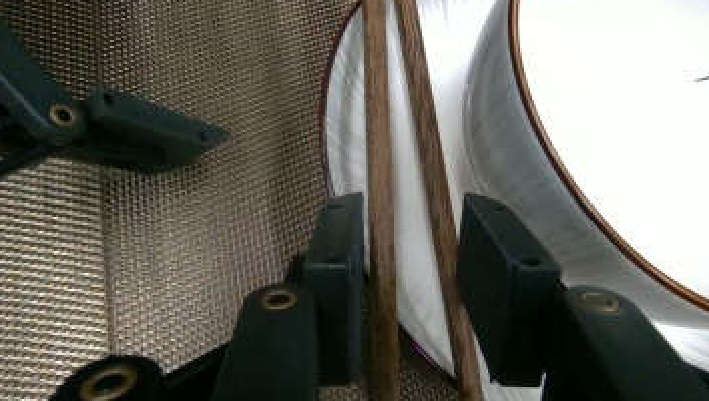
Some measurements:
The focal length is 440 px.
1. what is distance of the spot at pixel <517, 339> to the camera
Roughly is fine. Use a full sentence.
In camera coordinates, the spot at pixel <517, 339> has a depth of 3 inches.
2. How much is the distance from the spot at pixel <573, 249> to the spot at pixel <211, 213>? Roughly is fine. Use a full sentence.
The spot at pixel <211, 213> lies at a distance from the spot at pixel <573, 249> of about 4 inches.
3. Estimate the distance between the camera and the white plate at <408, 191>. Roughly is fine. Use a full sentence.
The picture puts the white plate at <408, 191> at a depth of 5 inches.
